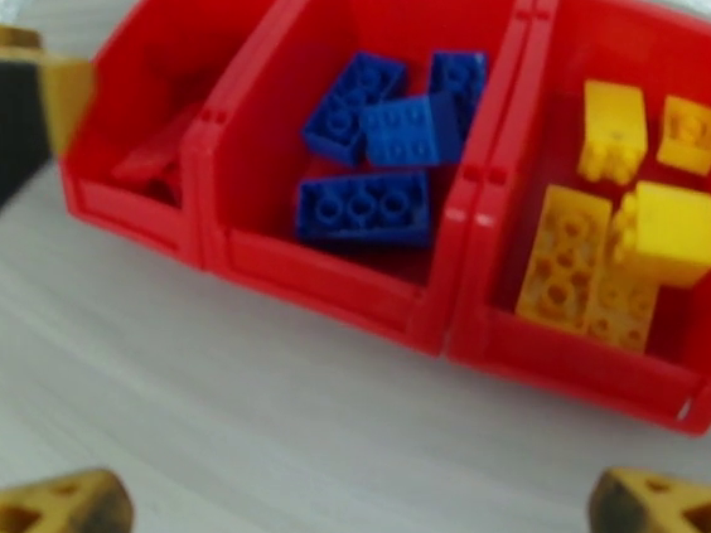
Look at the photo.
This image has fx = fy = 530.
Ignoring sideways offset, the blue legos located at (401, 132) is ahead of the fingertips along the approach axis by 7 inches.
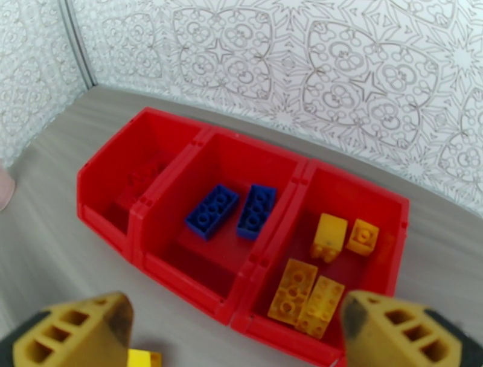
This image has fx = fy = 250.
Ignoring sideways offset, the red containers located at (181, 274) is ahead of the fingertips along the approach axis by 4 inches.
